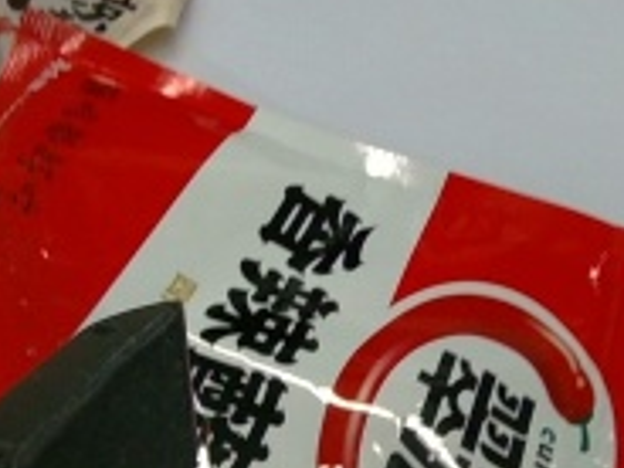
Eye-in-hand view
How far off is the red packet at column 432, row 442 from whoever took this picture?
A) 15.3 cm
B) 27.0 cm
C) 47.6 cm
A) 15.3 cm
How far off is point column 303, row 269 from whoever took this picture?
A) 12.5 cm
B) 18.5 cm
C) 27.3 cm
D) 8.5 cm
B) 18.5 cm
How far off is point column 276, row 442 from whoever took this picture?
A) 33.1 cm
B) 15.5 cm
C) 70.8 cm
B) 15.5 cm
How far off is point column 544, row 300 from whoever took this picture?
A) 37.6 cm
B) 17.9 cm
B) 17.9 cm
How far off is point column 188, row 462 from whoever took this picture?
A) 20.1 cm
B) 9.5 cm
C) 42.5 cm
B) 9.5 cm
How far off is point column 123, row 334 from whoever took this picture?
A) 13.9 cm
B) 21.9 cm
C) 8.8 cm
C) 8.8 cm
